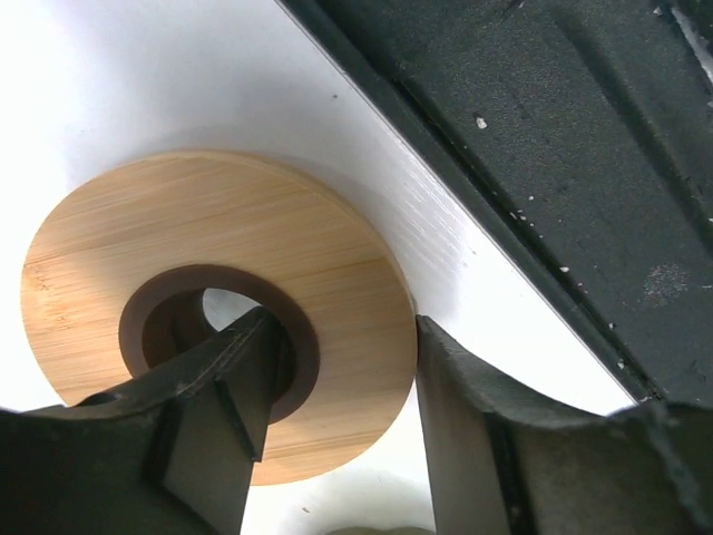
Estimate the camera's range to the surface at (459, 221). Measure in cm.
13.9
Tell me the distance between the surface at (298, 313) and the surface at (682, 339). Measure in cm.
13.9
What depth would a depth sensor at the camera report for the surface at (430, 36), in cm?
11.6
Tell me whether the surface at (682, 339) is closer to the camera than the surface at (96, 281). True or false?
False
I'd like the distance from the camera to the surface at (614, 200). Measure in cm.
13.4
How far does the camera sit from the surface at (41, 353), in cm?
13.4
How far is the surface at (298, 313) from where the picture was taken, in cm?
12.5
